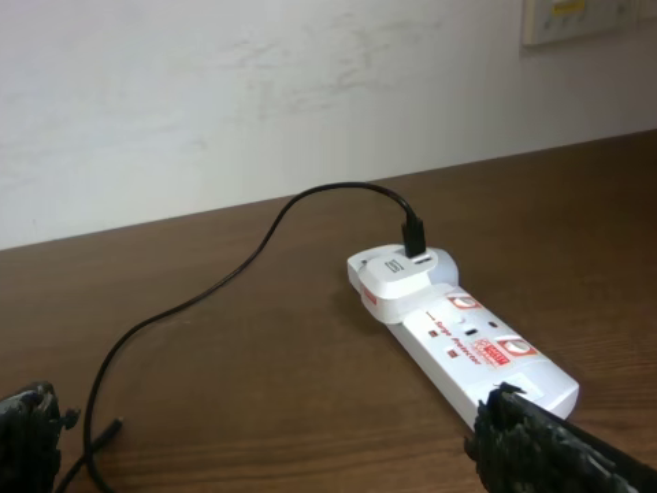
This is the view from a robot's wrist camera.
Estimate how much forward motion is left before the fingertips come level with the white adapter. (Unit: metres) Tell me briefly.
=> Still 0.165 m.
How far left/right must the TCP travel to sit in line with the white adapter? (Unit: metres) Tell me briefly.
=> 0.126 m to the right, roughly.
